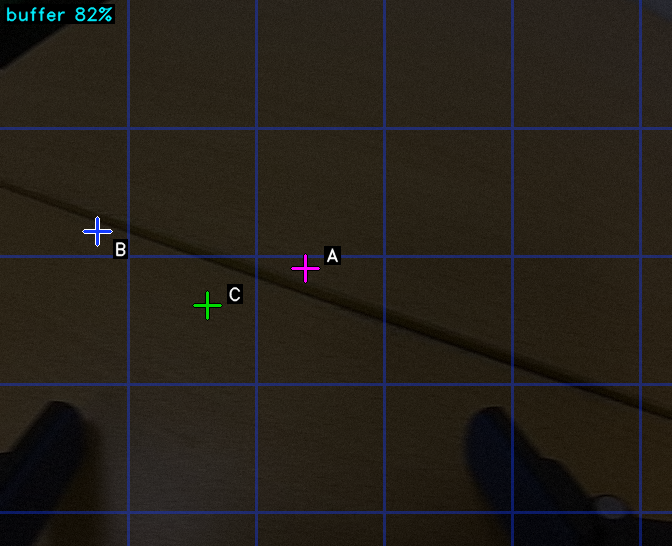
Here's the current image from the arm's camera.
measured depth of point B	137 millimeters.
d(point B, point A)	71 millimeters.
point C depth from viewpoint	125 millimeters.
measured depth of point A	136 millimeters.
